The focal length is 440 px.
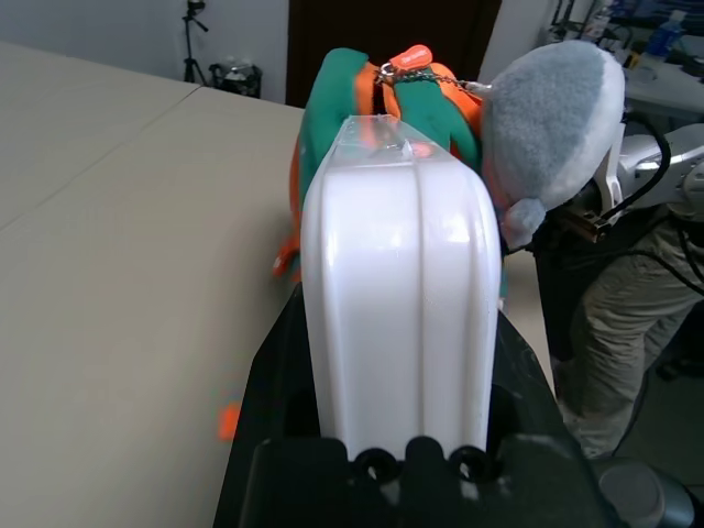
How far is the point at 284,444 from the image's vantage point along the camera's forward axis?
6.5 centimetres

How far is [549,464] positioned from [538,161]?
192mm

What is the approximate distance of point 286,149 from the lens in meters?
0.663

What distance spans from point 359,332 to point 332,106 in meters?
0.205

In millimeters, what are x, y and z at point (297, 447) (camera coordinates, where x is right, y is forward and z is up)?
(-9, 64, -27)

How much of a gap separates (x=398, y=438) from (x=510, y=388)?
0.021 m

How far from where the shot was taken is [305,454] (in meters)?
0.063

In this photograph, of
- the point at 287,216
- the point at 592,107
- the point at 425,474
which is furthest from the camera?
the point at 287,216

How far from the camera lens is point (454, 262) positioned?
0.209 ft

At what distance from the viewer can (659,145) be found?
333 millimetres

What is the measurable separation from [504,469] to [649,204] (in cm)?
37.4

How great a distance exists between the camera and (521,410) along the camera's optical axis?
6.9 centimetres

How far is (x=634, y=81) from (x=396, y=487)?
188.5 cm

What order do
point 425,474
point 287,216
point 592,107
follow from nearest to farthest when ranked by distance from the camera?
1. point 425,474
2. point 592,107
3. point 287,216

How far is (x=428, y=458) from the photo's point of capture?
63 mm

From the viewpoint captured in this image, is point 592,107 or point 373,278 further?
point 592,107

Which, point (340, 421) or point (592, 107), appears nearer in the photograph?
point (340, 421)

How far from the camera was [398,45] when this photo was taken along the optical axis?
2.233 meters

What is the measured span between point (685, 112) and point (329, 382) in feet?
6.005

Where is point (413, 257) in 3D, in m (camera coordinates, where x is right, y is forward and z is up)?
(0.008, 0.063, 0.001)

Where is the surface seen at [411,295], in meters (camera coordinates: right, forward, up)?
(0.008, 0.064, -0.004)

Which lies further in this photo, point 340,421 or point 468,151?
point 468,151

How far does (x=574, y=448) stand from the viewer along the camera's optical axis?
6.4 centimetres
